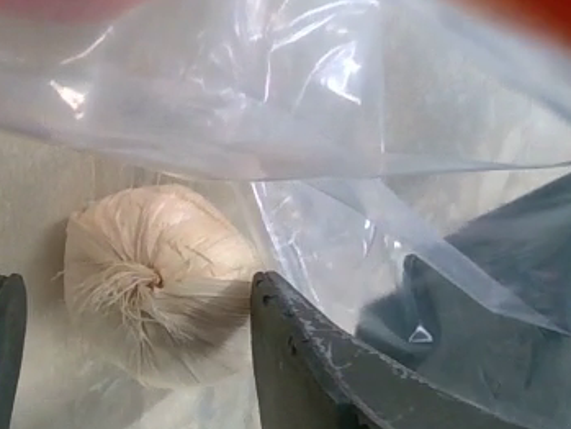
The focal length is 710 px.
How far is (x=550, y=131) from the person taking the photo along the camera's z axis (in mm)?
336

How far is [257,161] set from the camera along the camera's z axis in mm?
213

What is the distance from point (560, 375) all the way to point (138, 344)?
3.44 inches

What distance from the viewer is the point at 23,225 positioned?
16.1 centimetres

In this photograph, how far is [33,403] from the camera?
0.560 feet

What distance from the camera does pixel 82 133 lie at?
0.168 metres

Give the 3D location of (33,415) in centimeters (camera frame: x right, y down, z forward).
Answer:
(-6.3, 5.0, 17.1)

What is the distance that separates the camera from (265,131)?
8.41 inches

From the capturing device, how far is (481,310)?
15.7cm

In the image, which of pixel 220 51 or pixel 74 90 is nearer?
pixel 74 90

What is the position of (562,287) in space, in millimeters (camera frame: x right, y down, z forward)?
(55, 15, 156)

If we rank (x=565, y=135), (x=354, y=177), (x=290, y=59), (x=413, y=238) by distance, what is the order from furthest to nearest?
(x=565, y=135), (x=413, y=238), (x=354, y=177), (x=290, y=59)

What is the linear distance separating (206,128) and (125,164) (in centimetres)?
2.8

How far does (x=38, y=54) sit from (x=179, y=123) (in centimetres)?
4.5

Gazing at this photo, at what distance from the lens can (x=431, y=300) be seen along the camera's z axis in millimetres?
165

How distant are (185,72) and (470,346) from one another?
9.7 cm

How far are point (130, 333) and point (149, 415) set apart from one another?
0.172ft

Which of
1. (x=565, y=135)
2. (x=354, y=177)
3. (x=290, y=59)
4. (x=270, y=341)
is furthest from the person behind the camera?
(x=565, y=135)

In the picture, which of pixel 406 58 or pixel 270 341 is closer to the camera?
pixel 270 341

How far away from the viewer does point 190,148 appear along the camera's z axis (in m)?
0.193

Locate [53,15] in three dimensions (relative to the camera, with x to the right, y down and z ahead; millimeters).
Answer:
(-54, -47, 156)

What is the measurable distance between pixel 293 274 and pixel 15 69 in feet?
0.368
